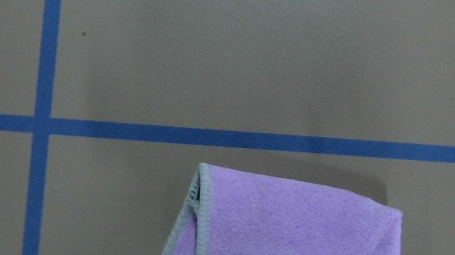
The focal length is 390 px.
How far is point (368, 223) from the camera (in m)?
0.21
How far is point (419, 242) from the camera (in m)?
0.24
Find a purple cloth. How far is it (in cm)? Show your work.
Location: (259, 242)
Edge pixels: (169, 237), (399, 246)
Size in the image = √((399 − 169)² + (246 − 237)²) = 230 px
Physical size ≈ 13.0 cm
Depth = focal length × physical size ÷ size in the image = 390 × 13.0 ÷ 230 = 22.0 cm
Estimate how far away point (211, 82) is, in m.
0.24
